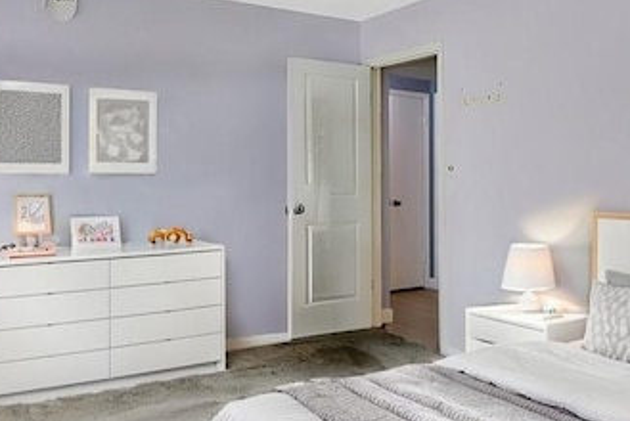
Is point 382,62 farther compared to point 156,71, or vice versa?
point 382,62

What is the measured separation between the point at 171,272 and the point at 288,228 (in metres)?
1.17

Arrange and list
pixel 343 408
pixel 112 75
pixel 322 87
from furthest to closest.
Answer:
pixel 322 87, pixel 112 75, pixel 343 408

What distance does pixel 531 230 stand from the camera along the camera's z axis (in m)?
3.67

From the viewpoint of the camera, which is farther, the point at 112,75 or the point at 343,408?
the point at 112,75

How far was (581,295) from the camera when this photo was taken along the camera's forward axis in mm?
3425

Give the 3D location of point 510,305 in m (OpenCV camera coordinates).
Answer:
(1.13, 0.55, 3.70)

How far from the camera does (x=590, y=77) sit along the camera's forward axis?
330 centimetres

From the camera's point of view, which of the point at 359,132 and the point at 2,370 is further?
the point at 359,132

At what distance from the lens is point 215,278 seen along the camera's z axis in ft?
12.8

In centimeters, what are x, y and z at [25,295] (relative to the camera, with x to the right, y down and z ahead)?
(-157, 46, 327)

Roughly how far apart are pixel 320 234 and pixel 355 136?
0.83m

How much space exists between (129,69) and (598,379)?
125 inches

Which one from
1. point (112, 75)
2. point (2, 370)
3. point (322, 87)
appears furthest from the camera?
point (322, 87)

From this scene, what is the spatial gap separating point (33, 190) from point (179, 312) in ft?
3.82

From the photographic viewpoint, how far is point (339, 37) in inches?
192

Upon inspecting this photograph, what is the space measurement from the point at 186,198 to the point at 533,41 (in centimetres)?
241

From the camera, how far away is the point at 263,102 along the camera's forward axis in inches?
178

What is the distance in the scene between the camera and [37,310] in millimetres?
3308

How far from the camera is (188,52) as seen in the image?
4.18m

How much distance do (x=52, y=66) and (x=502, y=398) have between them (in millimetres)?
3122

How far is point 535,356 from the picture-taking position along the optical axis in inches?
100

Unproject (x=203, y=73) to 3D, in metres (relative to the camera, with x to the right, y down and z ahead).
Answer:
(-0.79, -0.97, 4.24)
